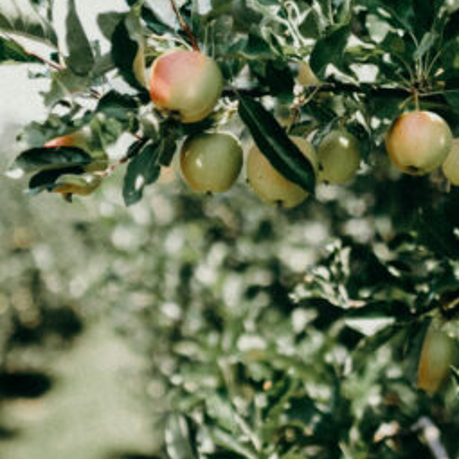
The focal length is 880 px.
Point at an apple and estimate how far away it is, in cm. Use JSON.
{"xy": [186, 85], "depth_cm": 75.6}
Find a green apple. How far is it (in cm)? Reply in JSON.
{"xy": [211, 162], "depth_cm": 82.4}
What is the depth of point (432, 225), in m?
1.023
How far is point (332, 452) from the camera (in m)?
1.122
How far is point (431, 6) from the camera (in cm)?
82.1
